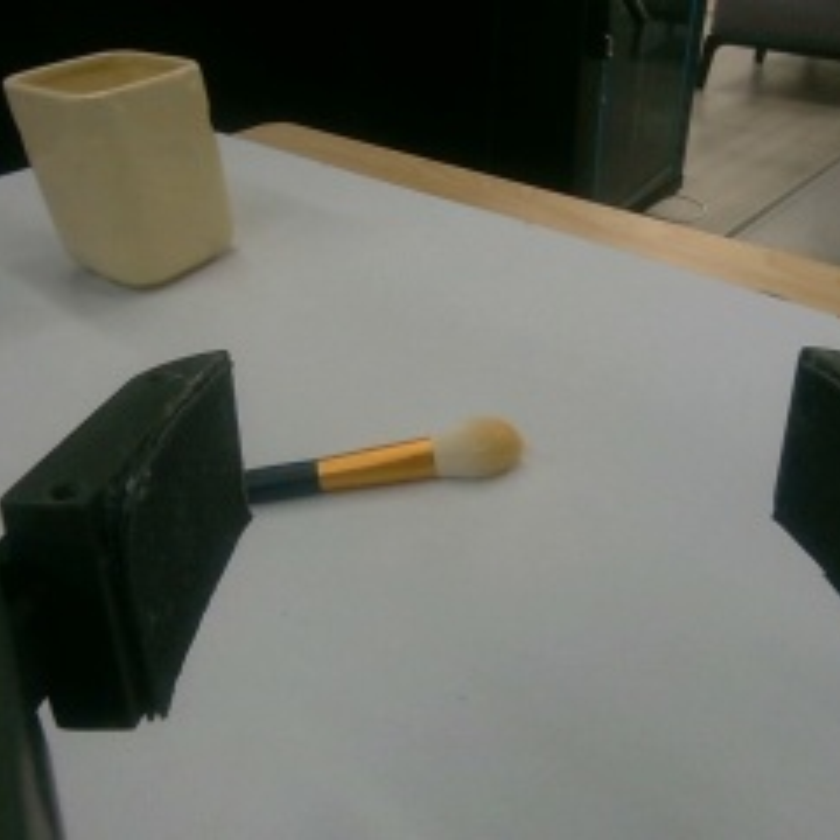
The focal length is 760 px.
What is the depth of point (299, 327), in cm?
40.6
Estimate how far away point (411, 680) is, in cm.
23.1
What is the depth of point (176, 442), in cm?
8.3
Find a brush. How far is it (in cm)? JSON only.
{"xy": [393, 463], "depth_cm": 29.8}
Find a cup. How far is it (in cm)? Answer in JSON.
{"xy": [124, 162], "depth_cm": 39.5}
